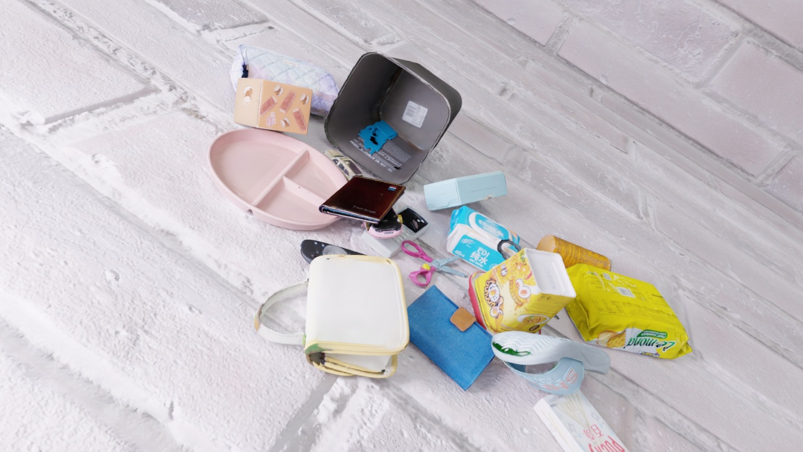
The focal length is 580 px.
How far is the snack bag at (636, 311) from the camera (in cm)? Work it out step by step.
Opposite edges: (565, 307), (688, 336)
Real size ≈ 22.9 cm
Size in pixels = √((688 - 565)² + (336 - 307)²) = 126 px
Depth = focal length · real size / size in pixels = 580 · 22.9 / 126 = 105.4 cm
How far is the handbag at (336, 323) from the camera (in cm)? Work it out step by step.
Opposite edges: (253, 320), (408, 320)
Real size ≈ 19.0 cm
Size in pixels = 408 - 253 = 155 px
Depth = focal length · real size / size in pixels = 580 · 19.0 / 155 = 71.1 cm
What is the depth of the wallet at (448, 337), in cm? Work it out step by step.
Opposite edges: (411, 303), (484, 368)
Real size ≈ 13.4 cm
Size in pixels = √((484 - 411)² + (368 - 303)²) = 98 px
Depth = focal length · real size / size in pixels = 580 · 13.4 / 98 = 79.3 cm
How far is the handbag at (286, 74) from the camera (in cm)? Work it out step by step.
Opposite edges: (232, 63), (337, 96)
Real size ≈ 20.9 cm
Size in pixels = √((337 - 232)² + (96 - 63)²) = 110 px
Depth = focal length · real size / size in pixels = 580 · 20.9 / 110 = 110.2 cm
